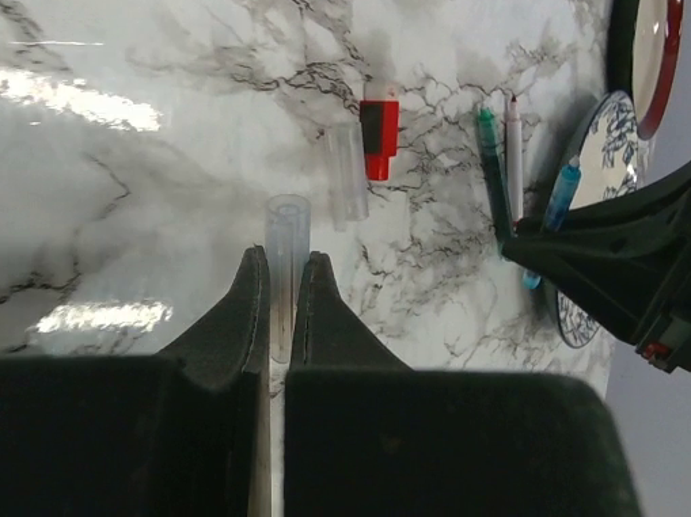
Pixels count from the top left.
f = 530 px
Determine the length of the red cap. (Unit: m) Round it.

around 0.03 meters

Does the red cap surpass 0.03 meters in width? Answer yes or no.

no

